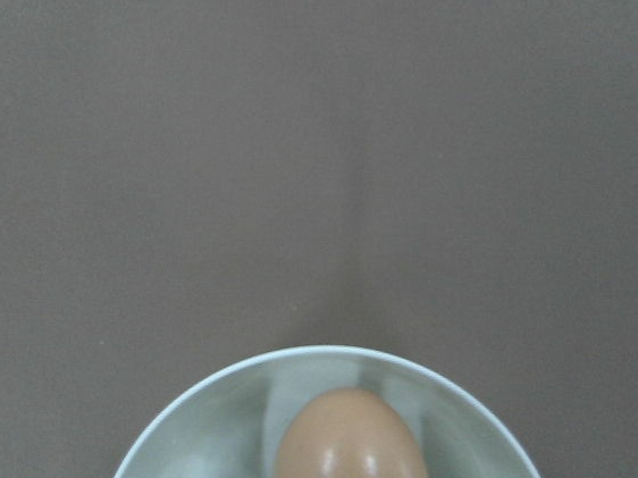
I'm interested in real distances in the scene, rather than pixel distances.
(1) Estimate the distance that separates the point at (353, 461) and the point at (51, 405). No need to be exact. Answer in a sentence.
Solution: In the real scene, the point at (353, 461) and the point at (51, 405) are separated by 12 cm, point to point.
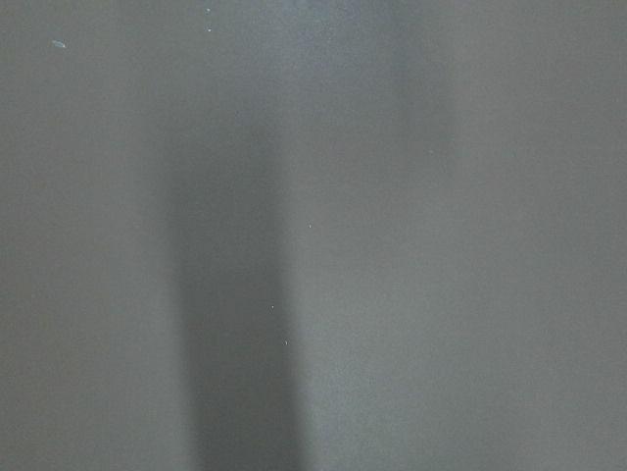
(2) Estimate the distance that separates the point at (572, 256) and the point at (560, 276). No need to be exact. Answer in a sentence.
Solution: In the real scene, the point at (572, 256) and the point at (560, 276) are separated by 2 cm, point to point.
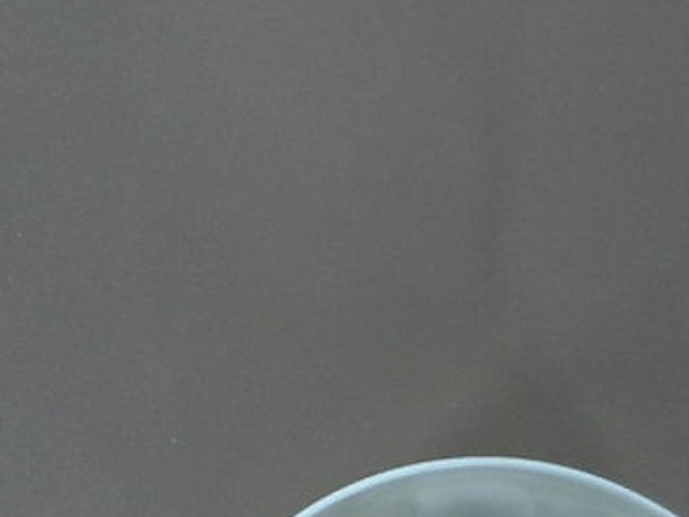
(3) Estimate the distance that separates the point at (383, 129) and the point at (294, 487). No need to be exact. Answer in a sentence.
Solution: In the real scene, the point at (383, 129) and the point at (294, 487) are separated by 9 cm, point to point.
